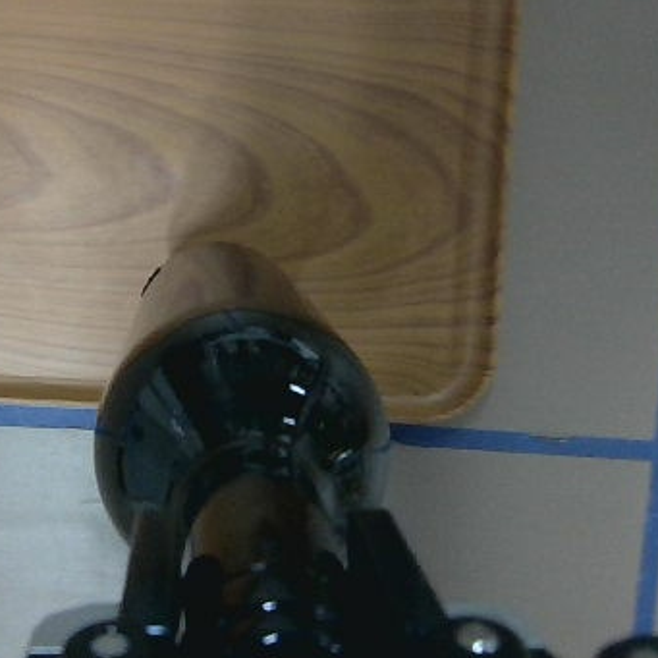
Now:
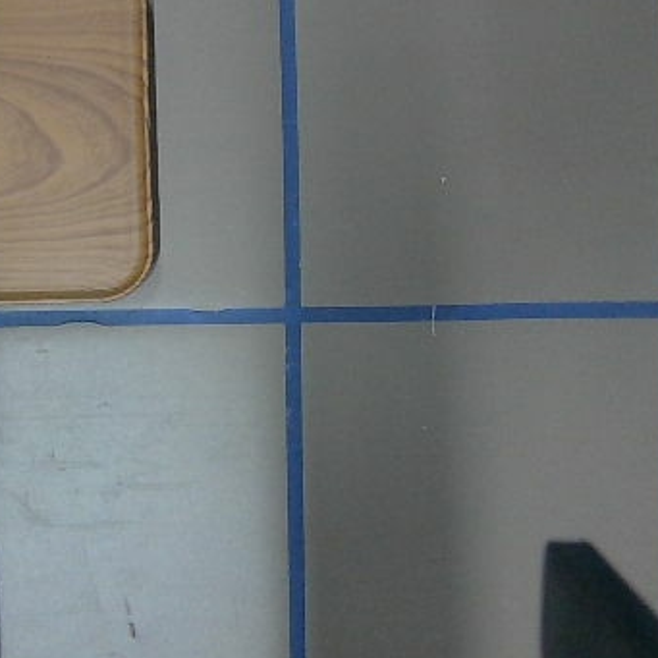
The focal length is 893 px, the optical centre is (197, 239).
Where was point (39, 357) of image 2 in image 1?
hidden
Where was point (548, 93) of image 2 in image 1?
out of view
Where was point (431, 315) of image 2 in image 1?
out of view
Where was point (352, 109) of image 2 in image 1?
out of view
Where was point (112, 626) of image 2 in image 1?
out of view
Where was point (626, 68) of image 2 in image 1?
out of view
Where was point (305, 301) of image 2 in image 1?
out of view
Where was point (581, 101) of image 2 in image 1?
out of view
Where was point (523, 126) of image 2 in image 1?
out of view
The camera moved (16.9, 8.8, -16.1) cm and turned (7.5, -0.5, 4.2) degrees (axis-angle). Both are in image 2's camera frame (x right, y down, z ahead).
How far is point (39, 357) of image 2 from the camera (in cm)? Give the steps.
In image 1: hidden, so can't triangulate
Depth by eye ≈ 56.2 cm
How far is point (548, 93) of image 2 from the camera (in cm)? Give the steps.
In image 1: out of view, so can't triangulate
Depth by eye ≈ 55.9 cm
